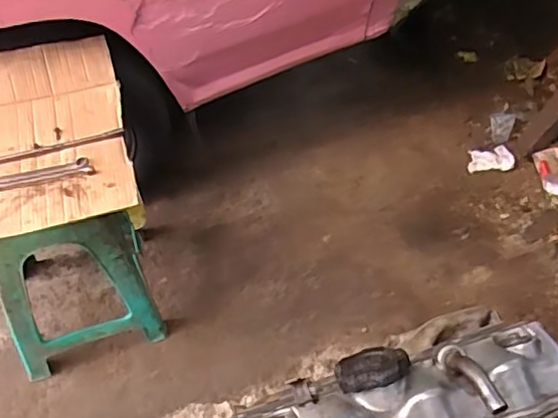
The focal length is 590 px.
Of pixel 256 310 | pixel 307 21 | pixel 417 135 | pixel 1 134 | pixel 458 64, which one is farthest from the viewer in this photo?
pixel 458 64

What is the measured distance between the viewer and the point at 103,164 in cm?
108.5

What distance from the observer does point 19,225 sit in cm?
100.9

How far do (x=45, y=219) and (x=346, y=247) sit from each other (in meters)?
0.794

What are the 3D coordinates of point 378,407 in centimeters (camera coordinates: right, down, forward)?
(8.1, 16.2, 48.6)

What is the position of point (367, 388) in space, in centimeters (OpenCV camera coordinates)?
(7.2, 14.6, 48.6)

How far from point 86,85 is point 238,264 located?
1.935 feet

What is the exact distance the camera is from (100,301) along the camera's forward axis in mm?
1446

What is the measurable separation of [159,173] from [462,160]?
2.856 ft

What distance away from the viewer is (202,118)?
1.713 m

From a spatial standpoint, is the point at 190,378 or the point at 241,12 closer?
the point at 241,12

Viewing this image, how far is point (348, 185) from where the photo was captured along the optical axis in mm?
1667

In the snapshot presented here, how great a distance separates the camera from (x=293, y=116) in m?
1.790

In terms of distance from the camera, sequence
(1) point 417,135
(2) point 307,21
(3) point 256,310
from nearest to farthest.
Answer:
(2) point 307,21 → (3) point 256,310 → (1) point 417,135

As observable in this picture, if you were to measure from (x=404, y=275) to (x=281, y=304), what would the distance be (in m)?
0.321

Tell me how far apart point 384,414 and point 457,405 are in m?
0.059

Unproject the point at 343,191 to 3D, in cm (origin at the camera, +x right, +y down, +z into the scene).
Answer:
(17.8, -4.9, 165.2)

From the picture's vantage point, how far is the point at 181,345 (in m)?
1.382

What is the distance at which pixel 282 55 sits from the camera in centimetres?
134.2

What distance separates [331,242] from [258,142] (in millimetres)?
371

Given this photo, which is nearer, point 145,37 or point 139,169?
point 145,37

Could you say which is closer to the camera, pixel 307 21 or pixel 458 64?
pixel 307 21

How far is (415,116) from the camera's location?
1.834m
